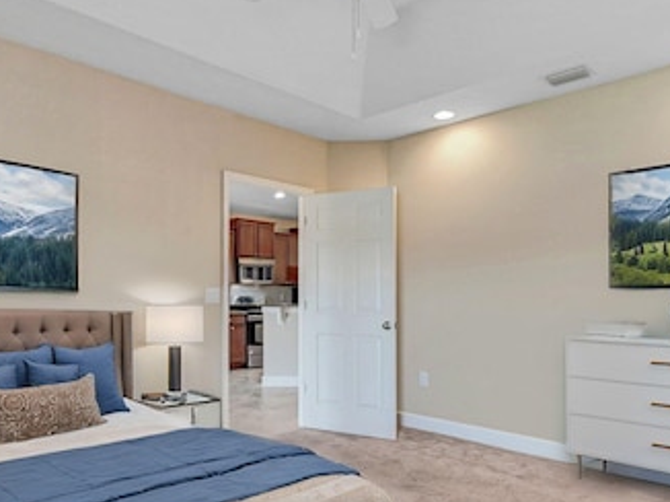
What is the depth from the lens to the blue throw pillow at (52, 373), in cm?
289.8
